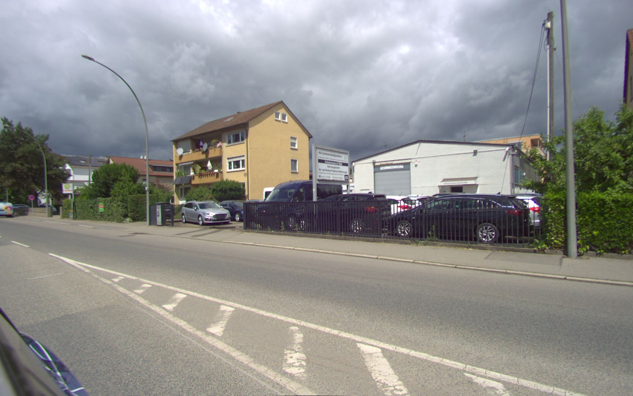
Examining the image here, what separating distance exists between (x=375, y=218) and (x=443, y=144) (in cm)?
2168

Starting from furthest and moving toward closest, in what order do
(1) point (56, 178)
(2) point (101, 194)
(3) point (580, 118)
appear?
(1) point (56, 178)
(2) point (101, 194)
(3) point (580, 118)

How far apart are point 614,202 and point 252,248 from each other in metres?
9.70

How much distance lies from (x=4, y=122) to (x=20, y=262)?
49964 mm

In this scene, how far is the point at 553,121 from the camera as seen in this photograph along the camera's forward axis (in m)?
9.37

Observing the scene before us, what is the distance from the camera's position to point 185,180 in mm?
40196

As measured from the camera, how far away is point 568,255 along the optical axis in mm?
7916

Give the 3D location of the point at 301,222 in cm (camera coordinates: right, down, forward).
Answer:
(-43, 102, 1347)

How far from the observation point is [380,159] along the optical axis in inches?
1336

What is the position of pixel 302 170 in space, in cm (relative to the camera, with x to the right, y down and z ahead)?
(-111, -309, 4001)

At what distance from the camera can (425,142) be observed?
31.0 m

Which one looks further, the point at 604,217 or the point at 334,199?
the point at 334,199

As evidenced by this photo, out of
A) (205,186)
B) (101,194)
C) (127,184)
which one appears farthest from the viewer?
(205,186)

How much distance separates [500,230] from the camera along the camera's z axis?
9623mm

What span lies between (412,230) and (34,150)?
51333 millimetres

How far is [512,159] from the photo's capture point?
26.6 m

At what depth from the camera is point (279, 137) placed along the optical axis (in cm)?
3701

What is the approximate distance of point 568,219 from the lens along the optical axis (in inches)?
315

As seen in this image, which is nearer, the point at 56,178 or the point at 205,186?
the point at 205,186

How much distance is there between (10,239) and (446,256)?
59.7 ft

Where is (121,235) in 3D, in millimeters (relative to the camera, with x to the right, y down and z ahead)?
(-9624, 1909, 16626)

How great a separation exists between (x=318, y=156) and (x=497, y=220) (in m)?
7.04
